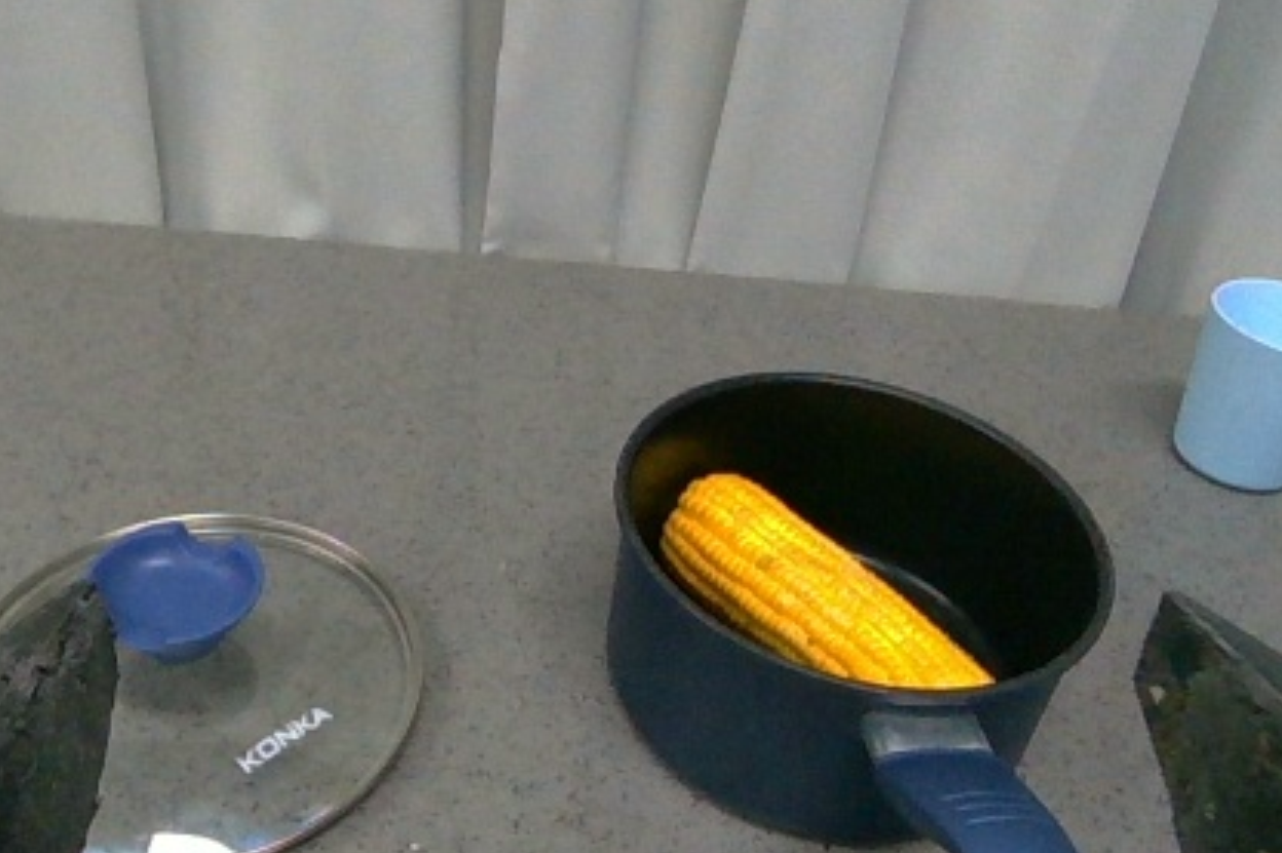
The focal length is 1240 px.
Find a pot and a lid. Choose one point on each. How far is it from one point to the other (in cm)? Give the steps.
Pot: at (941, 500), depth ≈ 49.0 cm
Lid: at (269, 691), depth ≈ 45.0 cm
Difference in the image plane ≈ 26.8 cm
Depth difference = 49.0 - 45.0 = 4.0 cm
Total distance = √(difference in the image plane² + depth difference²) = √(26.8² + 4.0²) = 27.1 cm
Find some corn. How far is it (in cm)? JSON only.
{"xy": [741, 552], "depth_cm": 44.8}
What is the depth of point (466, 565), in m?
0.518
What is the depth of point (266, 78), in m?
0.704
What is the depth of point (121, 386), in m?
0.611
